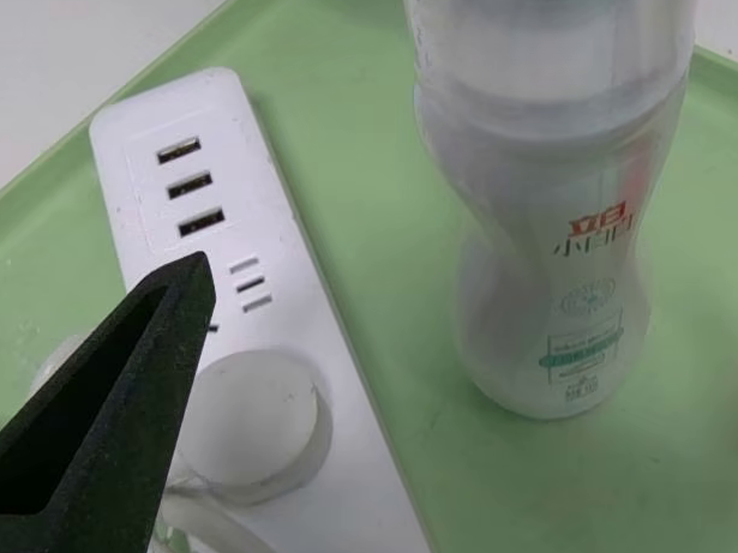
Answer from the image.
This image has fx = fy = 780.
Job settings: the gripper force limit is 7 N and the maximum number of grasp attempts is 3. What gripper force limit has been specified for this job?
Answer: The specified gripper force limit is 7 N.
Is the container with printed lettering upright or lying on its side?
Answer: Upright.
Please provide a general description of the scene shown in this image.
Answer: A white power strip with USB ports and a translucent bottle with red and green printing rest on a green surface. A round white plug is inserted into the power strip. A dark, angular gripper finger enters from the left edge of the view.
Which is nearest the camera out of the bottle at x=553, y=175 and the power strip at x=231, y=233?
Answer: the bottle
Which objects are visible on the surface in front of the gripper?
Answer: A power strip, a plug and a bottle.
